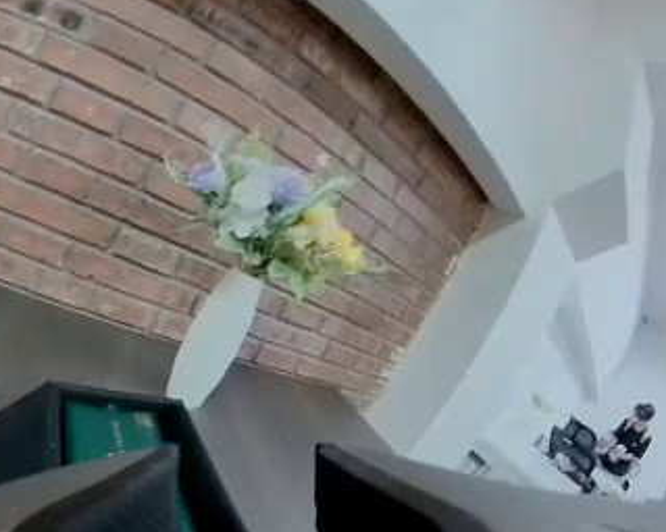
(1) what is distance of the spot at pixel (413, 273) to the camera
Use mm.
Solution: 865 mm
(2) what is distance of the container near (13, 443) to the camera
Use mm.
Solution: 114 mm
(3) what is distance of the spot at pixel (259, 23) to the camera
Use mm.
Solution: 476 mm
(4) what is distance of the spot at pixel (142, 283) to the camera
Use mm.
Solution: 476 mm
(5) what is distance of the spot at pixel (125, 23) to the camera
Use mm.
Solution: 358 mm
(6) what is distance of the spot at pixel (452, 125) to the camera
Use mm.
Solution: 665 mm
